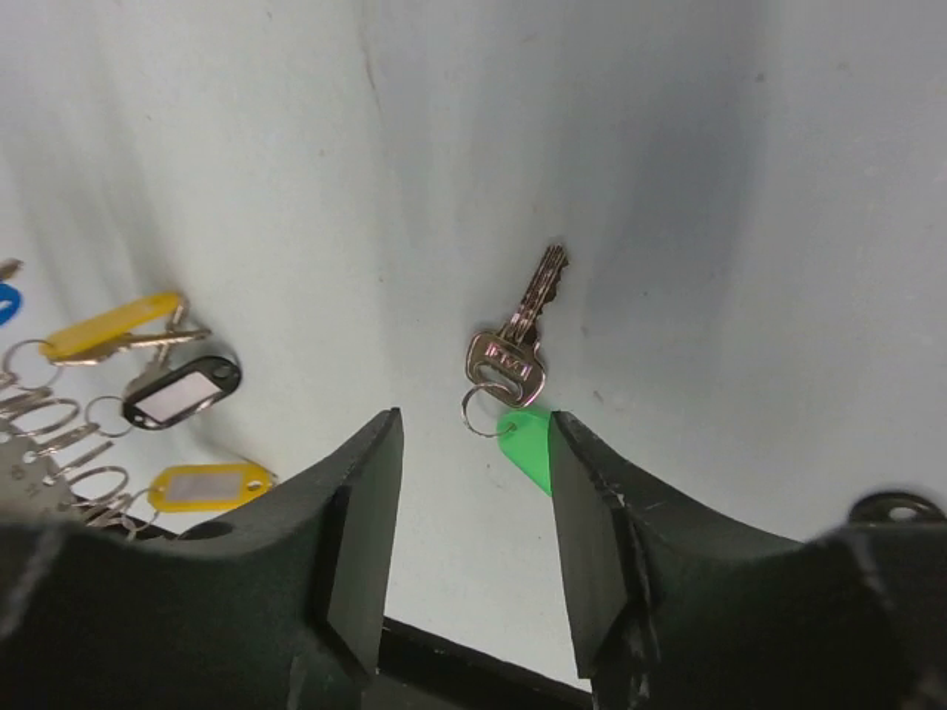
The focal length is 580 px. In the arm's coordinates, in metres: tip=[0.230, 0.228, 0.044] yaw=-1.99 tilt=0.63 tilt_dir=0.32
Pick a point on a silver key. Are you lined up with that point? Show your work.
Silver key: at (508, 351)
Going straight down, the gripper lands at: (521, 376)
Error right in the image ~ -0.004 m
Error up in the image ~ 0.008 m
Image right, in the arm's axes = (cos(yaw), sin(yaw)) = (cos(-1.99), sin(-1.99)) = (-0.407, -0.913)
Image up, in the arm's axes = (-sin(yaw), cos(yaw)) = (0.913, -0.407)
Move = error right * image right + error up * image up = -0.004 * (-0.407, -0.913) + 0.008 * (0.913, -0.407) = (0.009, 0.000) m
Target = tip + move = (0.230, 0.228) + (0.009, 0.000) = (0.239, 0.228) m
Distance to move = sqrt(0.009**2 + 0.000**2) = 0.009 m
Lined up (within 0.02 m)? 0.009 < 0.02, so yes
